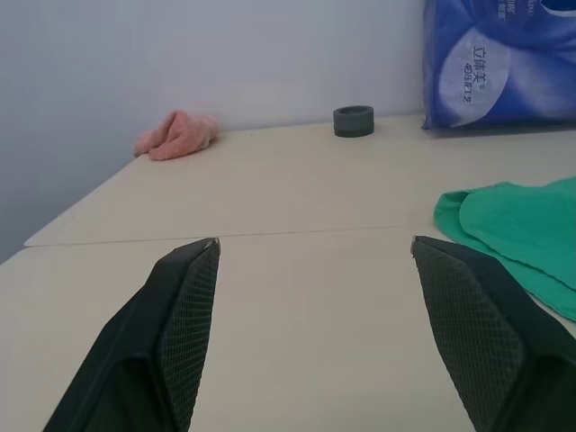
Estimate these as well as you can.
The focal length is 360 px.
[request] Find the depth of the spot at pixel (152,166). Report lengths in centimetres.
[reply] I'd estimate 57 centimetres.
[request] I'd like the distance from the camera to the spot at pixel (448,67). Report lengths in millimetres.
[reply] Approximately 456 millimetres.
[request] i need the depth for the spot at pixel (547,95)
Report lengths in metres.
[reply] About 0.44 metres from the camera.
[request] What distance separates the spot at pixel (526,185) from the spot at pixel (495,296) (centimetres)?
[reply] That's roughly 34 centimetres.
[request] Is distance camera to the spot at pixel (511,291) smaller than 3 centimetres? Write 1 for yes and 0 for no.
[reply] 0
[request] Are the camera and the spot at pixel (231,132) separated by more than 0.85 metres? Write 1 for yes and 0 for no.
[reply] 0
